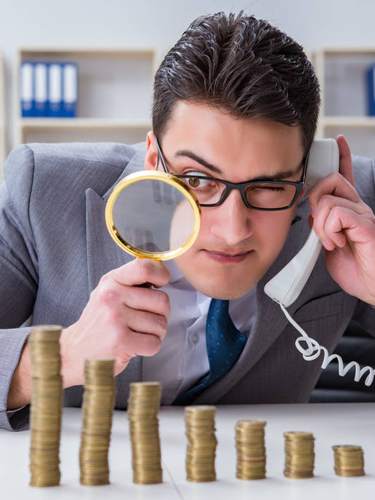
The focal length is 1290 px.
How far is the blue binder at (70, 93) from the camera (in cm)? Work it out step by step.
Edges: (70, 62), (70, 117)
Real span: about 32.3 cm
Apparent span = 117 - 62 = 55 px
Distance from the camera = focal length * real span / apparent span = 1290 * 32.3 / 55 = 757.6 cm
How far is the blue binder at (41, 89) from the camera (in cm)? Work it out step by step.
Edges: (41, 62), (40, 117)
Real span: about 31.8 cm
Apparent span = sqrt((41 - 40)^2 + (117 - 62)^2) = 55 px
Distance from the camera = focal length * real span / apparent span = 1290 * 31.8 / 55 = 745.9 cm
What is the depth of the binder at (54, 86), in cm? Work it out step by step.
Edges: (55, 63), (55, 117)
Real span: about 31.8 cm
Apparent span = 117 - 63 = 54 px
Distance from the camera = focal length * real span / apparent span = 1290 * 31.8 / 54 = 759.7 cm
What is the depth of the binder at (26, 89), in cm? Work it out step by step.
Edges: (26, 61), (26, 117)
Real span: about 32.4 cm
Apparent span = 117 - 61 = 56 px
Distance from the camera = focal length * real span / apparent span = 1290 * 32.4 / 56 = 746.4 cm
